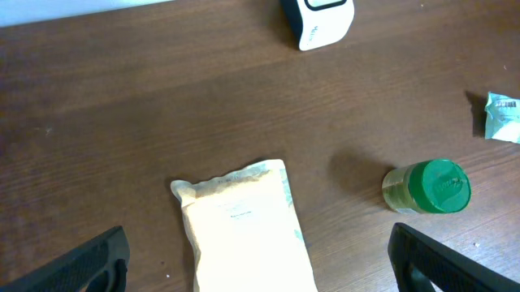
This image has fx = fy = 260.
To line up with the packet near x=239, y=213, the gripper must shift left.
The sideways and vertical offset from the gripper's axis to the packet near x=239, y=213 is 2.6 centimeters left and 14.6 centimeters down.
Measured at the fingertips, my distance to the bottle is 28.8 centimeters.
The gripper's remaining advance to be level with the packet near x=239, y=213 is 18.5 centimeters.
